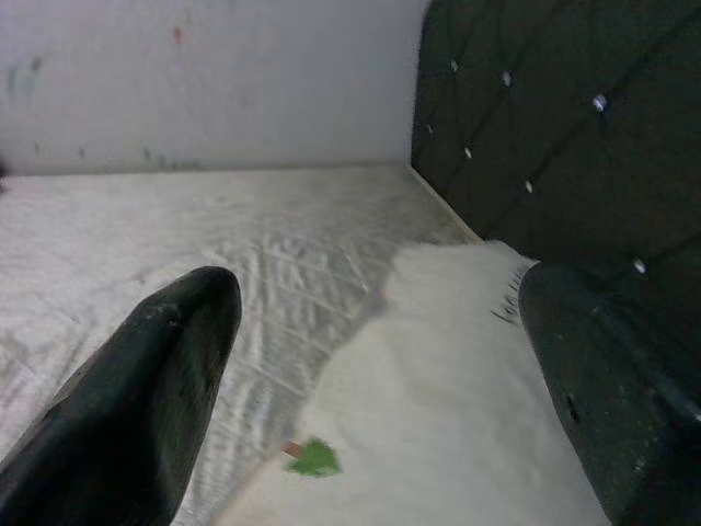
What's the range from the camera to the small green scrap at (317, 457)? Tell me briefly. 37.4 cm.
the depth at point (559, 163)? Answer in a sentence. It's 71.8 cm away.
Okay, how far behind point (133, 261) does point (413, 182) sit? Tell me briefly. 40.0 cm, approximately.
